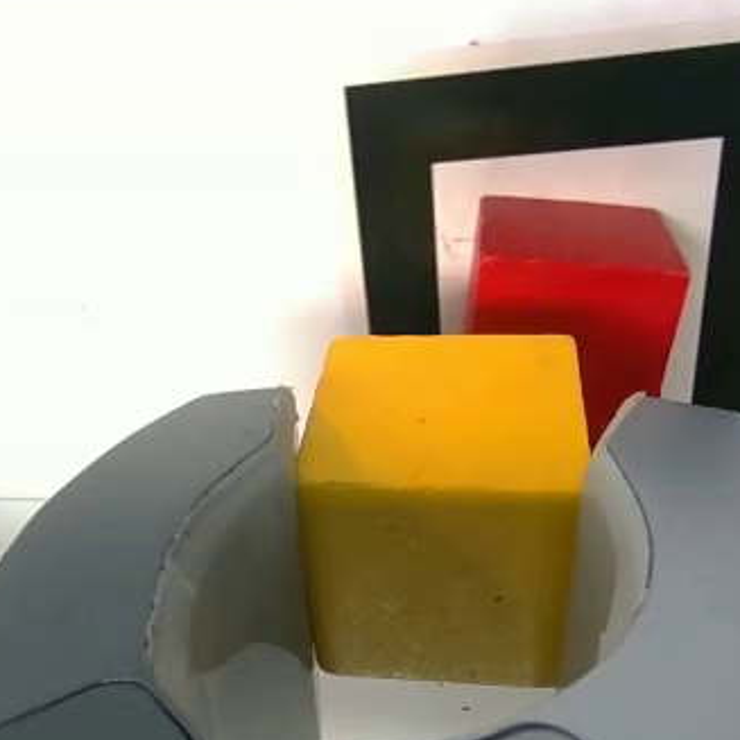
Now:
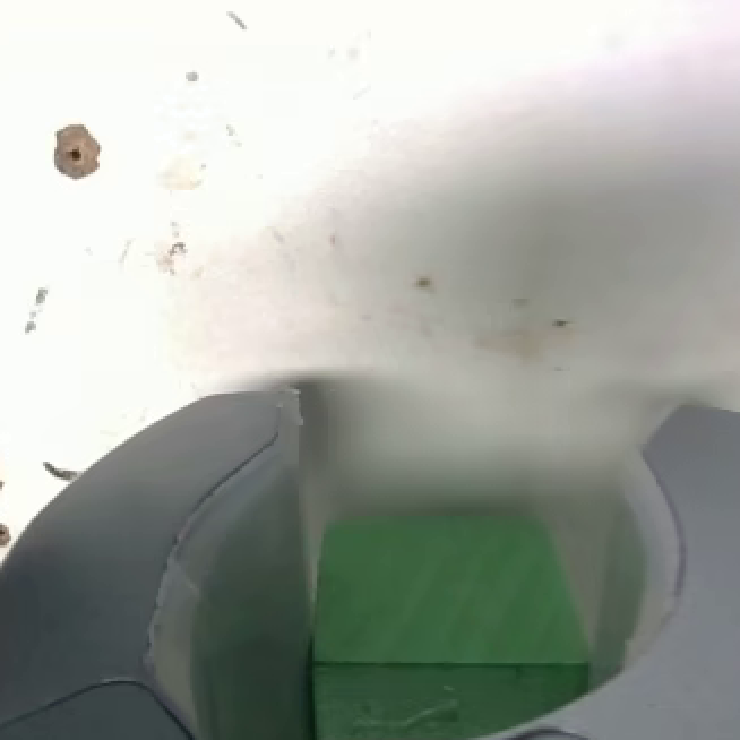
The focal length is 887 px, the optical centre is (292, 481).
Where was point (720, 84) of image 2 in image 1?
out of view
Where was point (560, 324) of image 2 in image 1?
out of view
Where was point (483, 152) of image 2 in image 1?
out of view
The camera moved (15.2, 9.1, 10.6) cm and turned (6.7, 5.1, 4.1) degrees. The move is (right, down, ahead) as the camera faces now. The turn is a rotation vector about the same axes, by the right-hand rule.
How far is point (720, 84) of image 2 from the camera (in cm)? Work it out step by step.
In image 1: out of view, so can't triangulate
Estimated depth ≈ 13.1 cm
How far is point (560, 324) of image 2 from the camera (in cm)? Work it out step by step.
In image 1: out of view, so can't triangulate
Estimated depth ≈ 15.0 cm
